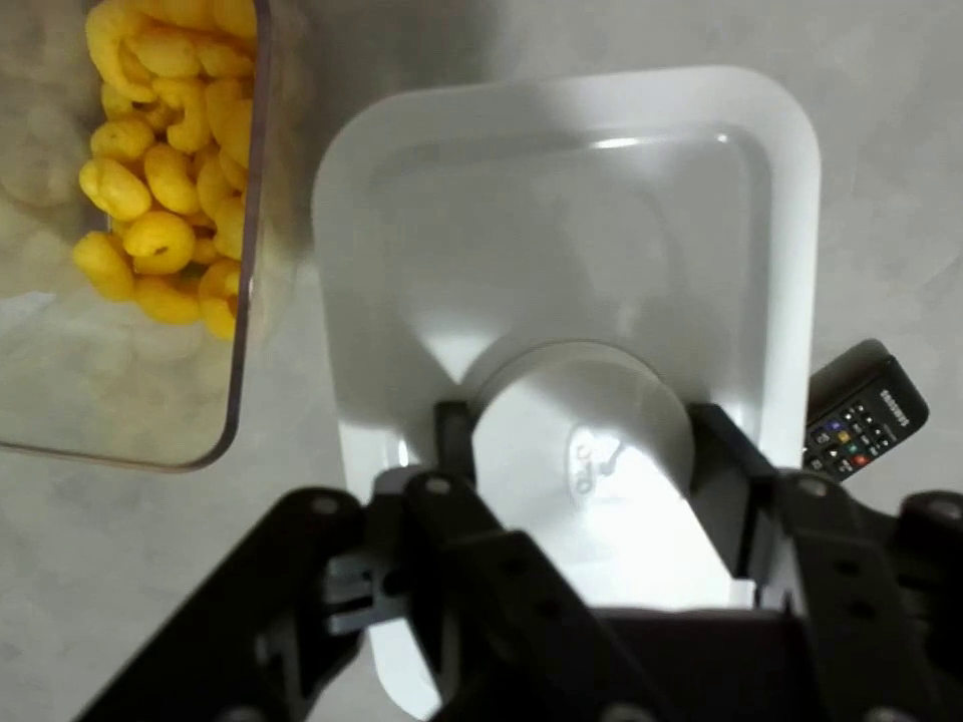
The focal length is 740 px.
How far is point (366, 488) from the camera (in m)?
0.17
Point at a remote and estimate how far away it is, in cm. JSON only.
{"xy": [866, 407], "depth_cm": 38.3}
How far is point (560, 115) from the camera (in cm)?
15.4
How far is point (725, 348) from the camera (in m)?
0.17
